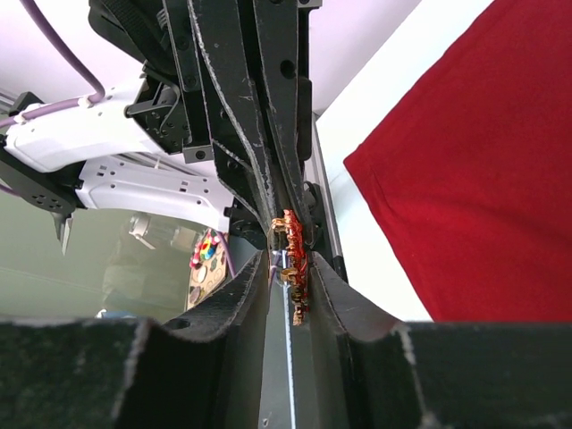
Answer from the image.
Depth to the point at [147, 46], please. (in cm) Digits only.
24.1

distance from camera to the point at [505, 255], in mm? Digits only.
298

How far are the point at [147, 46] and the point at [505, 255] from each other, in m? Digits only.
0.328

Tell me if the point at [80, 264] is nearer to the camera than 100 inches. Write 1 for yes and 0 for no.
1

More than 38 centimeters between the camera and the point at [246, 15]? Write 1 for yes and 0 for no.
0

